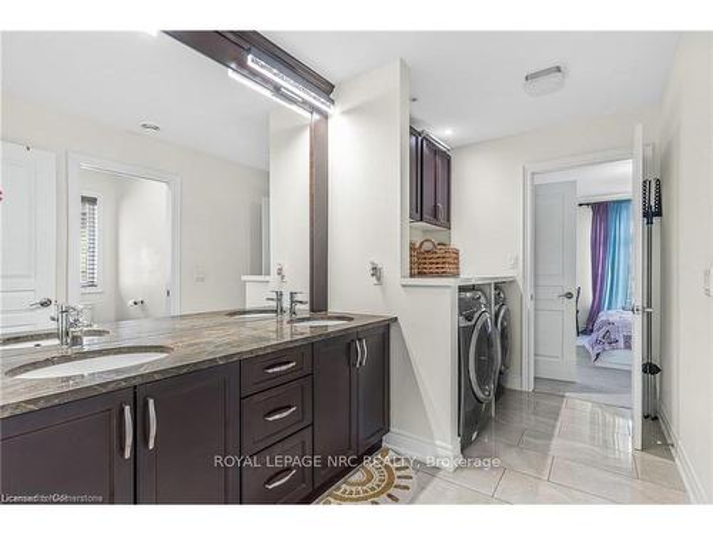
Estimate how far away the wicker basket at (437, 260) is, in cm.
246.7
